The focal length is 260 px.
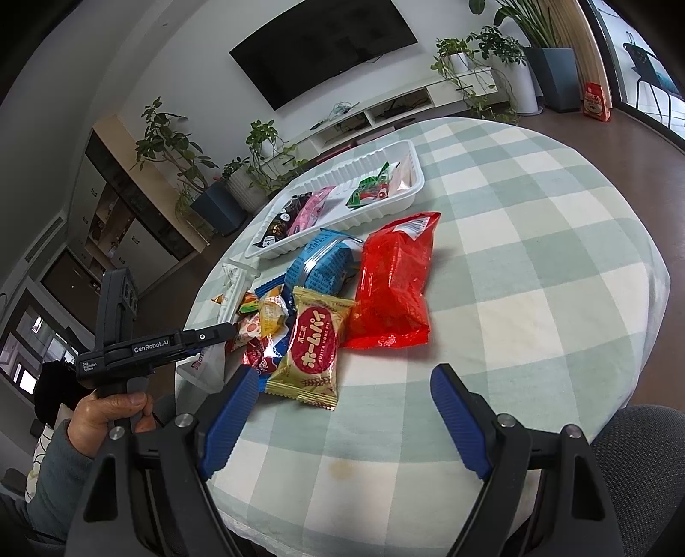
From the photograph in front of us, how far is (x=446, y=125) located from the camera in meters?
0.418

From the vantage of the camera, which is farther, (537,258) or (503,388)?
(537,258)

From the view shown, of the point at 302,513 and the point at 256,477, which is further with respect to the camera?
the point at 256,477

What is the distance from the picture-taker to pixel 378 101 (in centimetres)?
165.7

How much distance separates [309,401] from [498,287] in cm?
16.5

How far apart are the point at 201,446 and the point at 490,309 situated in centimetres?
18.5

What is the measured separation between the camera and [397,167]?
0.355 meters

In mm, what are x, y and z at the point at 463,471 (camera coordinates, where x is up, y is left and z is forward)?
(-96, -66, 109)

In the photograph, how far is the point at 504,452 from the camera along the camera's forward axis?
5.3 cm

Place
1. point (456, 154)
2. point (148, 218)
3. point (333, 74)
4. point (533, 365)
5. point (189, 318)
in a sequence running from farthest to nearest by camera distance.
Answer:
point (148, 218) → point (333, 74) → point (189, 318) → point (456, 154) → point (533, 365)

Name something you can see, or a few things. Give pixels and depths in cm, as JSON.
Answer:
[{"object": "checked tablecloth", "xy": [534, 274], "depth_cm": 16.1}, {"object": "whole red bag", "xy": [393, 282], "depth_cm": 17.6}, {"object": "gold biscuit packet", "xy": [313, 346], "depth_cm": 18.7}]

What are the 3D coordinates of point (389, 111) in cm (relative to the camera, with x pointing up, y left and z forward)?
(162.1, -40.2, 184.2)

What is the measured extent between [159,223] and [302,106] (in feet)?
7.475

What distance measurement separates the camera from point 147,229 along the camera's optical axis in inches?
108.28

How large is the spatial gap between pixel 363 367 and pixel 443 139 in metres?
0.422

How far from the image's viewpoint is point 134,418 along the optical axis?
0.539ft

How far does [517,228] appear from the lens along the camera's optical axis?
19.4 cm

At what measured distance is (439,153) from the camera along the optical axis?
14.15 inches
